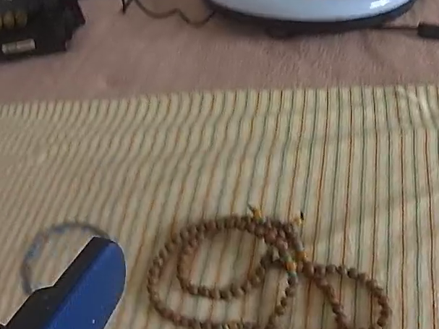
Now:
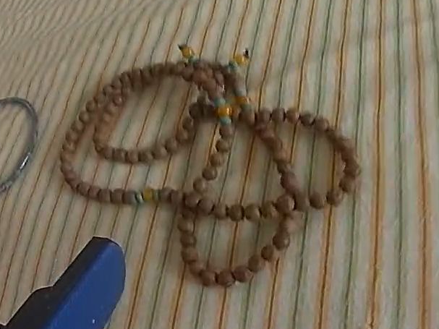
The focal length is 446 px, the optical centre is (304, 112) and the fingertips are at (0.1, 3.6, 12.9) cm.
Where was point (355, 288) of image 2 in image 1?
out of view
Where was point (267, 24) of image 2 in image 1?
[314, 187]
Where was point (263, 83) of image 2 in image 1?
[315, 240]
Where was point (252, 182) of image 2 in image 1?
[312, 317]
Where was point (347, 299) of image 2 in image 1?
out of view
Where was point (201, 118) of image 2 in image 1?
[269, 267]
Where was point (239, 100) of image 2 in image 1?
[299, 255]
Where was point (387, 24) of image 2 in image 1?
[407, 192]
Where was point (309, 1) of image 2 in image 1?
[346, 167]
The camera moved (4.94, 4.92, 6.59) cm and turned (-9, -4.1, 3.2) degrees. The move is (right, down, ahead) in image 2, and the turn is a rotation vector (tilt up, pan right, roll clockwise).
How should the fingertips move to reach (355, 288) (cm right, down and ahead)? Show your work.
In image 1: out of view, so can't triangulate
Depth ≈ 15.2 cm
Right of the camera ≈ 1.8 cm
Down from the camera ≈ 6.4 cm
Offset = (right, down, depth) − fingertips = (1.8, 6.4, 15.2) − (0.1, 3.6, 12.9) = (1.7, 2.8, 2.3) cm
Is that point where the fingertips would close? no
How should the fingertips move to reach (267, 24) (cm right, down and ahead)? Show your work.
In image 1: (314, 187)
Lens distortion: small
Without the rotation = (314, 187) rotated by (9, 4.1, -3.2) degrees = (348, 115)
Shift in y = 115 − 24 = 91 px
Pixels from centre = 115 − 112 = 3 px
Depth = (focal length × move down − pixels from centre × move ahead) ÷ shift = (446 × 4.92 − 3 × 6.59) ÷ 91 = (2194.32 − 19.77) ÷ 91 = 2174.55 ÷ 91 = 23.9 cm
Right of the camera = (x − centre x) × depth ÷ focal length = (267 − 304) × 23.9 ÷ 446 = -2.0 cm
Down from the camera = (y − centre y) × depth ÷ focal length = (24 − 112) × 23.9 ÷ 446 = -4.7 cm
Offset = (right, down, depth) − fingertips = (-2.0, -4.7, 23.9) − (0.1, 3.6, 12.9) = (-2.1, -8.3, 11.0) cm
Is that point where the fingertips would close? no
